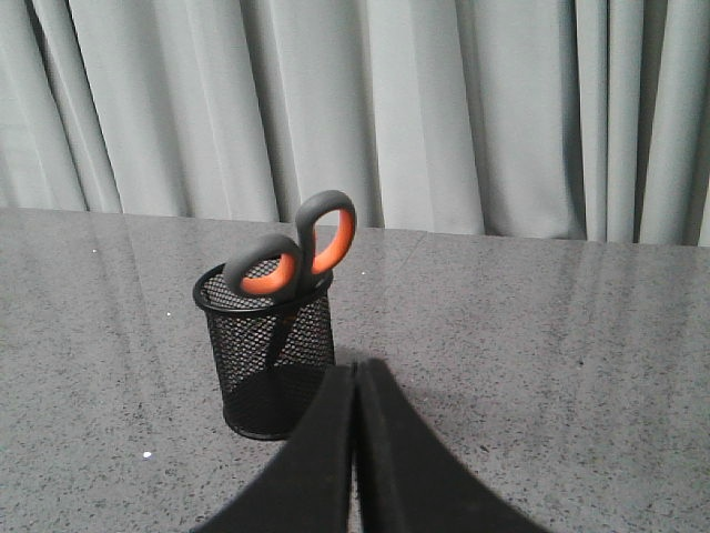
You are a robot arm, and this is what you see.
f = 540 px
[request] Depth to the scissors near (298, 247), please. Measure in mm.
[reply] Approximately 288 millimetres.
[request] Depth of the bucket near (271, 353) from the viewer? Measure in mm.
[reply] Approximately 328 millimetres.
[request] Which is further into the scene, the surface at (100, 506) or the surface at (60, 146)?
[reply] The surface at (60, 146).
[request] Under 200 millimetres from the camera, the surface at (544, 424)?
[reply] No.
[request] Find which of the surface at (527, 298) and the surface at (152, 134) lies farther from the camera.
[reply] The surface at (152, 134).
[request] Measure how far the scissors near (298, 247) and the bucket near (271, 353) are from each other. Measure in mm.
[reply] Approximately 78 millimetres.
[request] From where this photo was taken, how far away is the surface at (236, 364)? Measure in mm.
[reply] Approximately 334 millimetres.
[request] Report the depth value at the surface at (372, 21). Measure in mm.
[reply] Approximately 614 millimetres.
